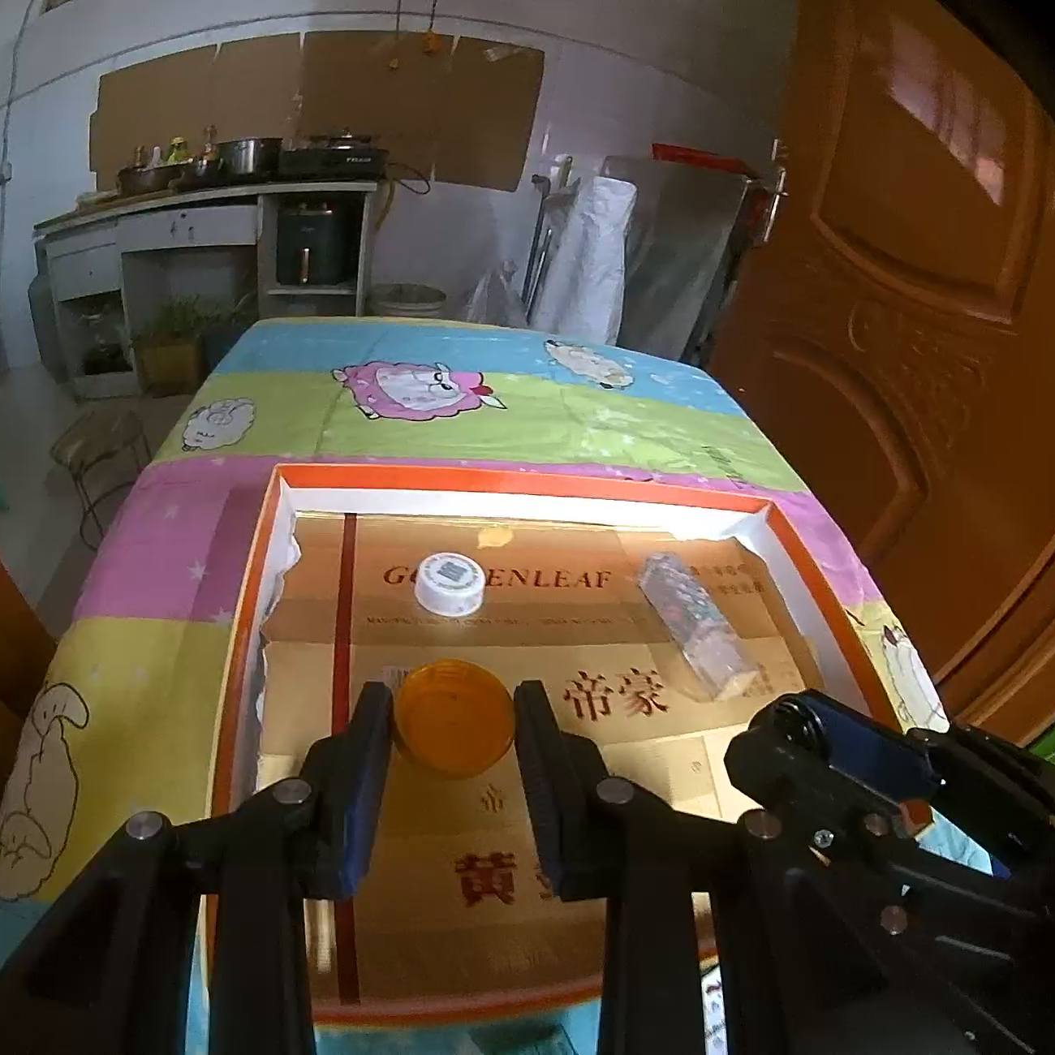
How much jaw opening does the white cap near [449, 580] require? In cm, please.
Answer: around 2.9 centimeters
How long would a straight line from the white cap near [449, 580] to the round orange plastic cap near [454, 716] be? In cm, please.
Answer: around 10.3 centimeters
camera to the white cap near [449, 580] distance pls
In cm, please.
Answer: around 21.5 centimeters
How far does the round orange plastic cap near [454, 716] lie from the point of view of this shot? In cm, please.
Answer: around 11.6 centimeters
